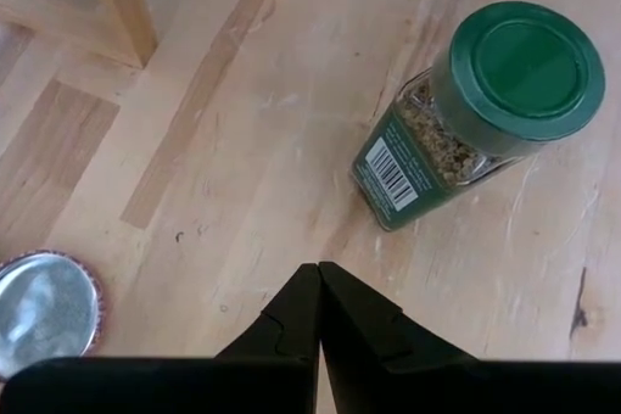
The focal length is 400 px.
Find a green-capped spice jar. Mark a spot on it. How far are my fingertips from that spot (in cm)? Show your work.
Where the fingertips would meet: at (309, 286), depth ≈ 11.0 cm
Green-capped spice jar: at (508, 93), depth ≈ 10.8 cm
Forward = object depth - fingertip depth = 10.8 - 11.0 = -0.2 cm
Right of the fingertips ≈ 5.5 cm
Down from the fingertips ≈ -5.4 cm
Distance = √(forward² + right² + down²) = √((-0.2)² + 5.5² + (-5.4)²) = 7.7 cm
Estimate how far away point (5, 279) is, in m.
0.184
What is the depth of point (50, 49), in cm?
22.2
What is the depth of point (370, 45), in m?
0.233
